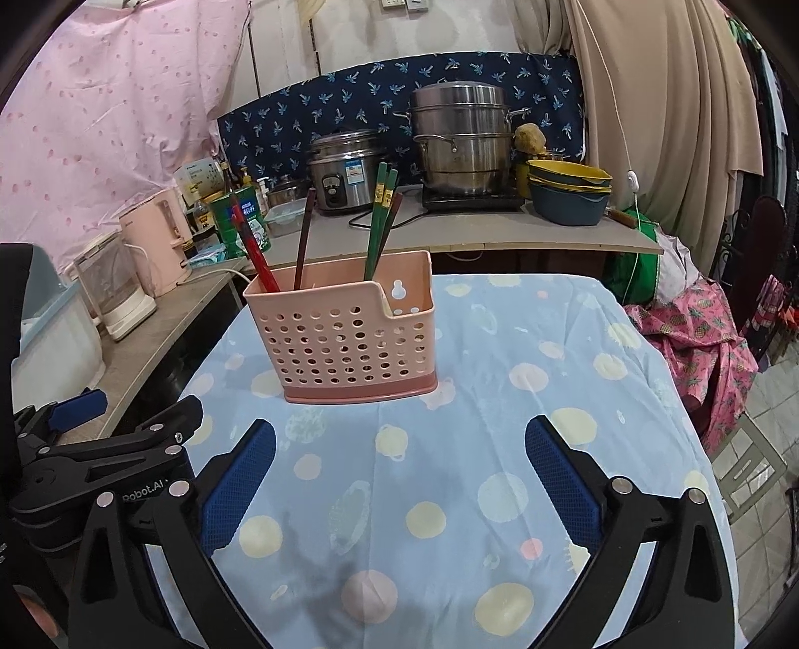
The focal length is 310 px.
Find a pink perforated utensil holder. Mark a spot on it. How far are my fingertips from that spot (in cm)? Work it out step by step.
Where the fingertips would meet: at (404, 421), depth ≈ 12.9 cm
Pink perforated utensil holder: at (342, 339), depth ≈ 29.7 cm
Forward = object depth − fingertip depth = 29.7 − 12.9 = 16.8 cm
Right of the fingertips ≈ -5.8 cm
Down from the fingertips ≈ -3.3 cm
Distance = √(forward² + right² + down²) = √(16.8² + (-5.8)² + (-3.3)²) = 18.1 cm
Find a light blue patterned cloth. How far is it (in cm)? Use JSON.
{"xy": [425, 492], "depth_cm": 25.1}
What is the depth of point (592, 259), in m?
0.699
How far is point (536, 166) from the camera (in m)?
0.634
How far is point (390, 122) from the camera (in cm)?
92.6
